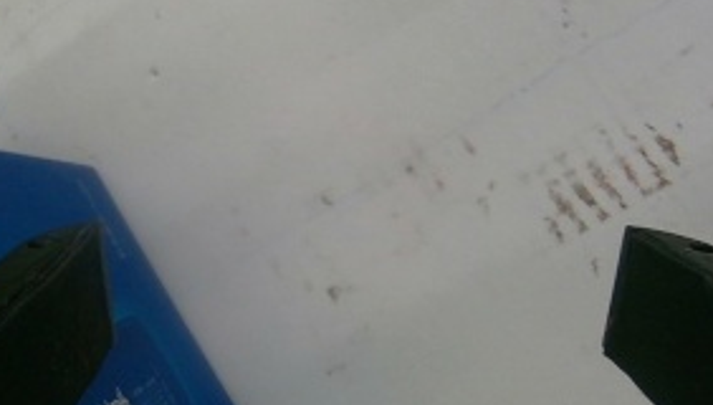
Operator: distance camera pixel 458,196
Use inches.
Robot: Pixel 458,196 sits about 11.4 in away.
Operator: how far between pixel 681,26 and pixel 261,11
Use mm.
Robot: The distance is about 211 mm.
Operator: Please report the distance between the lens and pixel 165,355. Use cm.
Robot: 25.3 cm or so.
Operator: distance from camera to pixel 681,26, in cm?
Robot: It's 28.4 cm away.
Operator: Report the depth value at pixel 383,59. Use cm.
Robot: About 29.2 cm.
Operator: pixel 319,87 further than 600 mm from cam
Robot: No
